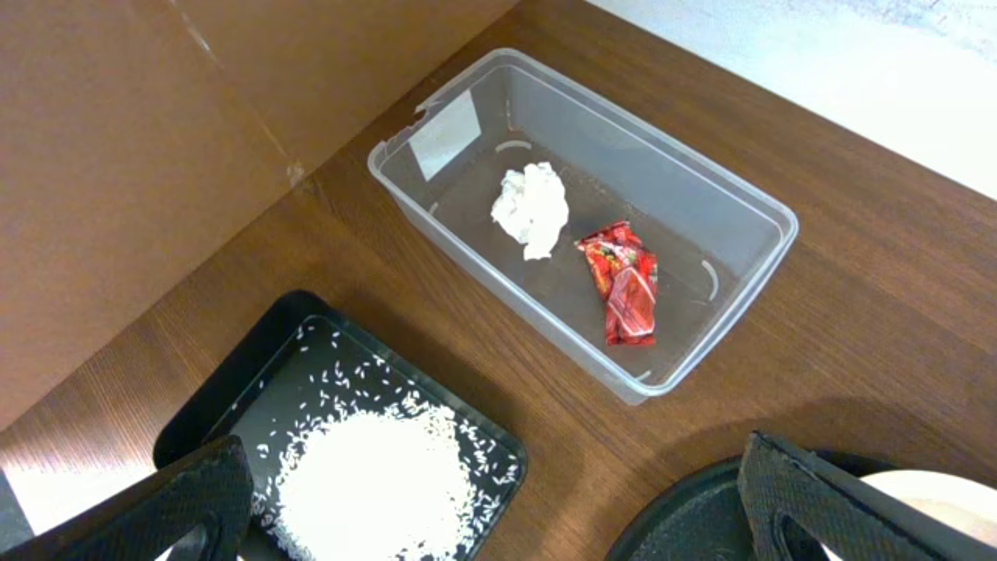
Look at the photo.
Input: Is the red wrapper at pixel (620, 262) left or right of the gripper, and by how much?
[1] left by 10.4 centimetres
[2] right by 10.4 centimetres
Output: [2] right by 10.4 centimetres
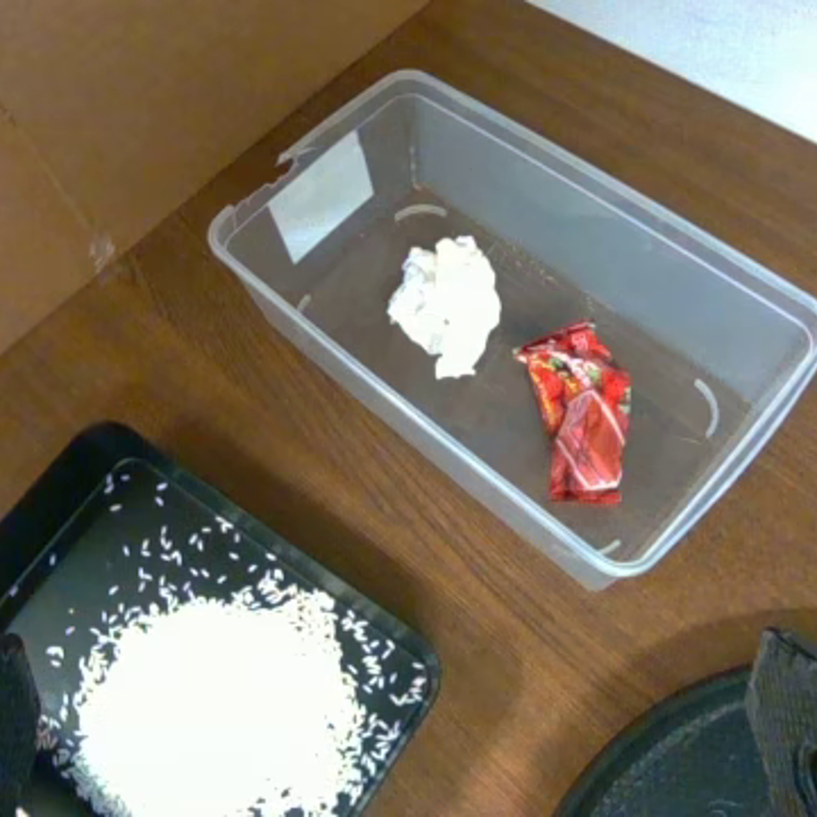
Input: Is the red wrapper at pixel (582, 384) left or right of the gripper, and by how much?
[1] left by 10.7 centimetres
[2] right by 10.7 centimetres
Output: [2] right by 10.7 centimetres
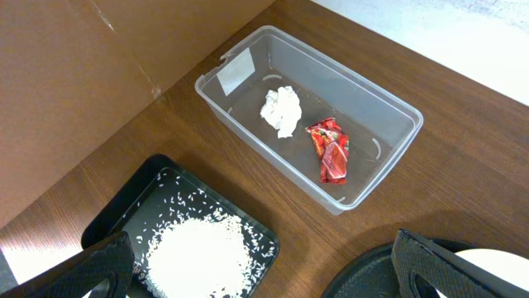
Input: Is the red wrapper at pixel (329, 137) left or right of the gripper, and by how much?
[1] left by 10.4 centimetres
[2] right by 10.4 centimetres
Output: [2] right by 10.4 centimetres
